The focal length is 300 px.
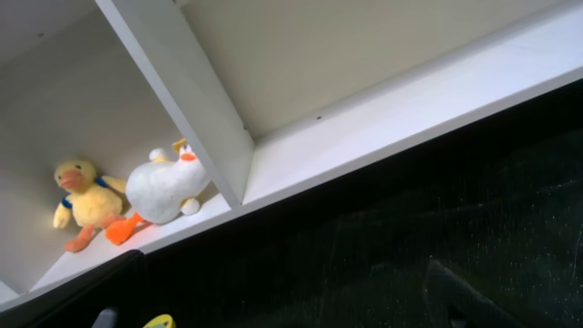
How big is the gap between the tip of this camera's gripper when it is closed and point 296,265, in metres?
0.265

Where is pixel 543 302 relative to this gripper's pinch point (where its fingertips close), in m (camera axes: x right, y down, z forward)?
(0.183, 0.068, 0.115)

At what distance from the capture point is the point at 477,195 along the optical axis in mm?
314

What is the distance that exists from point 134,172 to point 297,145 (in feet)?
0.699

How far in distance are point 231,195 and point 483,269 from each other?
24.9 centimetres

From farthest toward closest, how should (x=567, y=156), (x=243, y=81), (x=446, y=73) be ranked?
(x=243, y=81) > (x=446, y=73) > (x=567, y=156)

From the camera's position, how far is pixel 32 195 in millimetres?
448

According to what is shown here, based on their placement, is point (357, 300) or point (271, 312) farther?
point (271, 312)

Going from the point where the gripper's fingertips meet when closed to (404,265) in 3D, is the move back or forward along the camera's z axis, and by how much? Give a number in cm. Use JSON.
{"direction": "forward", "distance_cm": 18.9}

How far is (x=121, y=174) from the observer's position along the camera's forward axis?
501 millimetres

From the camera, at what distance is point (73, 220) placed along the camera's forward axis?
474 mm

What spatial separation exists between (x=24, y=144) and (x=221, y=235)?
0.341 meters

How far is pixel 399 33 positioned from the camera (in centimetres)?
45.3

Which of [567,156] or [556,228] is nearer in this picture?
[556,228]

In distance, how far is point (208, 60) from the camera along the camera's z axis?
45.4 centimetres

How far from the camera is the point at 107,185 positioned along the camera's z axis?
486 mm

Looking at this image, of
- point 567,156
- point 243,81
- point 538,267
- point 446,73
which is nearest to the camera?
point 538,267

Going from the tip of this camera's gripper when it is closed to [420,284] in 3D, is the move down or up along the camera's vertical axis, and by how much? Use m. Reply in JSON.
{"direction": "down", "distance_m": 0.075}

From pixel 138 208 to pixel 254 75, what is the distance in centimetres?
25.9

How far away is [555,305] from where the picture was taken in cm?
21.0

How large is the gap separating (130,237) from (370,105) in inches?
14.63

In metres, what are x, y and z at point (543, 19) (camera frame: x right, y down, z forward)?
(0.352, -0.205, 0.412)

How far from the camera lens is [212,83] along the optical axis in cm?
42.6

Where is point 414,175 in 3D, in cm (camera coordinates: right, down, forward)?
(16.0, 1.1, 38.1)

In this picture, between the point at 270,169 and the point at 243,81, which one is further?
the point at 243,81

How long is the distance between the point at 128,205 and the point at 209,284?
221 mm

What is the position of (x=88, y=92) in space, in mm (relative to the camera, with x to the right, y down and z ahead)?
(-298, -110, 439)
